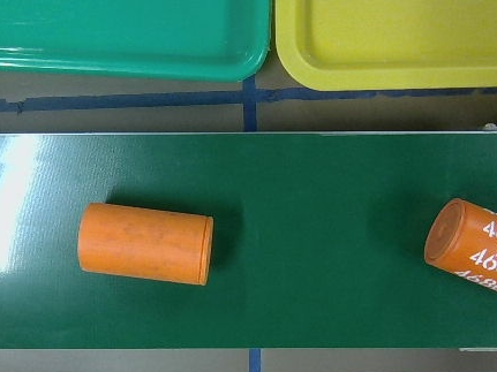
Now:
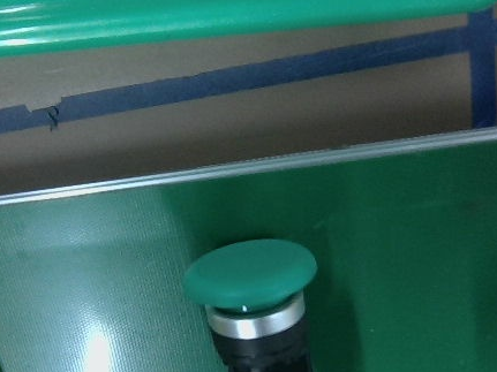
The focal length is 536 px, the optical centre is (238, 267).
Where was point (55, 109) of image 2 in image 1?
[21, 104]
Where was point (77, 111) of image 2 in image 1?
[33, 106]
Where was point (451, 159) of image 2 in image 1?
[196, 140]
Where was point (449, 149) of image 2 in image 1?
[195, 135]
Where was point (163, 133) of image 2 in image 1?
[79, 124]
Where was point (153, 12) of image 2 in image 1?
[78, 60]
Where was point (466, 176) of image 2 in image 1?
[202, 149]
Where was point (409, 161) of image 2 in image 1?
[177, 139]
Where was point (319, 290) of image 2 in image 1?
[134, 197]
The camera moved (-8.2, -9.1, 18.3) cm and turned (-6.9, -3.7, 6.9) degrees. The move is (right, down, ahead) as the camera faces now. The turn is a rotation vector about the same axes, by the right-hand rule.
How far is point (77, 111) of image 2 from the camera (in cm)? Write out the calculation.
Same point in image 1: (33, 106)
Lens distortion: small
Without the rotation = (33, 106) rotated by (6.9, 3.7, -6.9) degrees = (42, 62)
Shift in y = 62 - 111 = -49 px
Pixels from centre = 62 - 267 = -205 px
Depth = (focal length * move down - pixels from centre * move ahead) / shift = (536 * (-9.1) - (-205) * 18.3) / (-49) = (-4877.6 - (-3751.5)) / (-49) = -1126.1 / (-49) = 23.0 cm
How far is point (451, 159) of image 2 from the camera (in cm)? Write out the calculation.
Same point in image 1: (196, 140)
Lens distortion: small
Without the rotation = (196, 140) rotated by (6.9, 3.7, -6.9) degrees = (210, 74)
Shift in x = 210 - 451 = -241 px
Pixels from centre = 210 - 238 = -28 px
Depth = (focal length * move right - pixels from centre * move ahead) / shift = (536 * (-8.2) - (-28) * 18.3) / (-241) = (-4395.2 - (-512.4)) / (-241) = -3882.8 / (-241) = 16.1 cm
